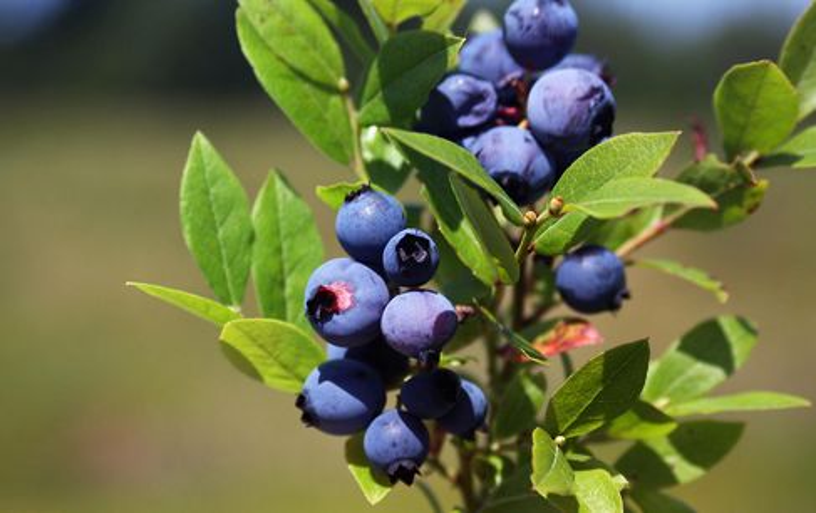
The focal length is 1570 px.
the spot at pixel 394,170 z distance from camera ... 9.8 inches.
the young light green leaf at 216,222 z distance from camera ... 9.5 inches.
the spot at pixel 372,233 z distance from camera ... 8.3 inches.
